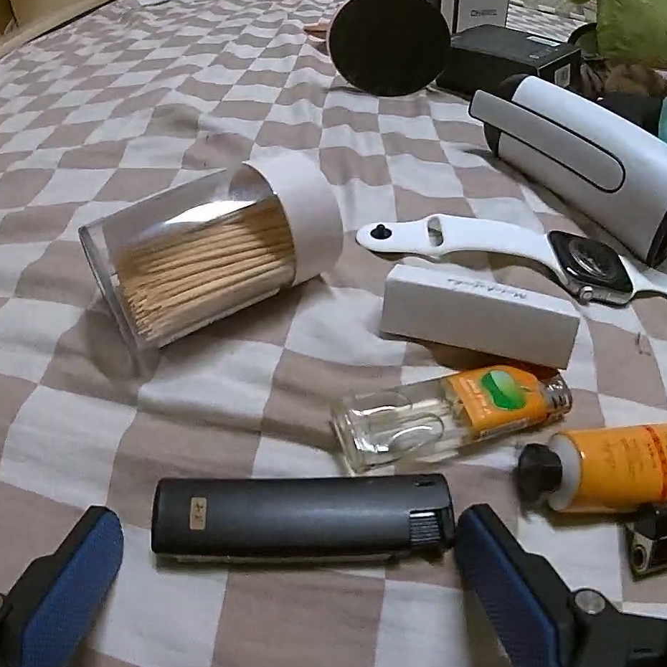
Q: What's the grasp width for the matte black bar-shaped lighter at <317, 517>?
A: 21mm wide.
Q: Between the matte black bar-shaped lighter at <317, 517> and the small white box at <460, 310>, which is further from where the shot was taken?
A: That's the small white box.
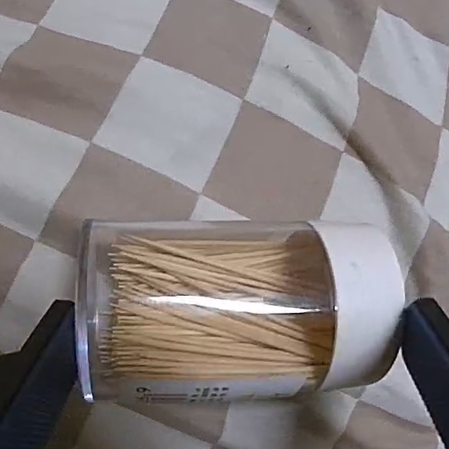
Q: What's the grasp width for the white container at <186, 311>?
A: 46mm wide.
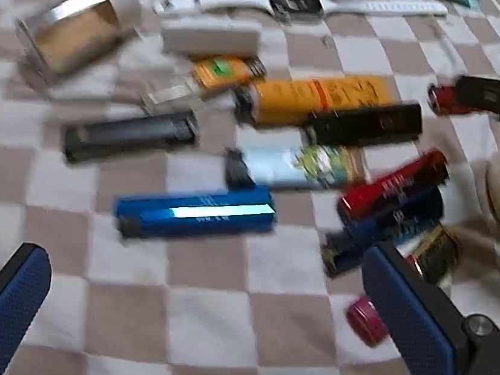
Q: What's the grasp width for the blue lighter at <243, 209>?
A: 21mm wide.
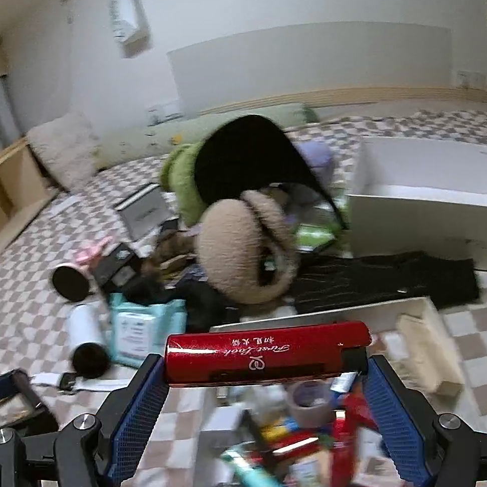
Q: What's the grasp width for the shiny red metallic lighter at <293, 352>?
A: 20mm wide.
